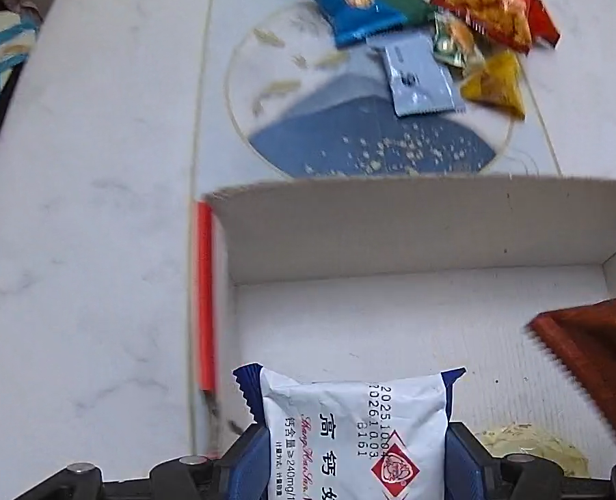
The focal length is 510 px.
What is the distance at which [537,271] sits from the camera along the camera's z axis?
339mm

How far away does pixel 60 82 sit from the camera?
1.392 feet

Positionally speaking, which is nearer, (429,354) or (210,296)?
(210,296)

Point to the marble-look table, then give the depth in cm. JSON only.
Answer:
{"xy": [87, 199], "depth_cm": 36.9}

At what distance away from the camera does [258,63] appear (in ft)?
1.40

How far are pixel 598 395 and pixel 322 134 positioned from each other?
0.29m

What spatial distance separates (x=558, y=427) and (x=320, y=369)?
163 mm

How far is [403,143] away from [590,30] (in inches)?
11.61

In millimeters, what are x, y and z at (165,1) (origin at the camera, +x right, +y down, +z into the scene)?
(-150, -259, 471)

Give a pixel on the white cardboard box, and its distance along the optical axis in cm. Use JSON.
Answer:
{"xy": [430, 227], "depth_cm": 28.8}

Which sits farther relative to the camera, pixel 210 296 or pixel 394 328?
pixel 394 328

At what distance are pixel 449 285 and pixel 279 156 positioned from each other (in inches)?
6.19

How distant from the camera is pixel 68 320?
0.33 m

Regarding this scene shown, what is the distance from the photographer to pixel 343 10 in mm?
423

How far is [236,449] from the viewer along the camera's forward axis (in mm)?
122

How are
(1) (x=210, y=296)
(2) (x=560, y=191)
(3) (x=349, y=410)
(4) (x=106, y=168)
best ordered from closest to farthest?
(3) (x=349, y=410)
(1) (x=210, y=296)
(2) (x=560, y=191)
(4) (x=106, y=168)

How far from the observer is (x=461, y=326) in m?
0.32

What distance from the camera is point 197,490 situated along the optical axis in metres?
0.10

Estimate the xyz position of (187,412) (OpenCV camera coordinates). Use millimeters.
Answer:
(-76, 99, 302)
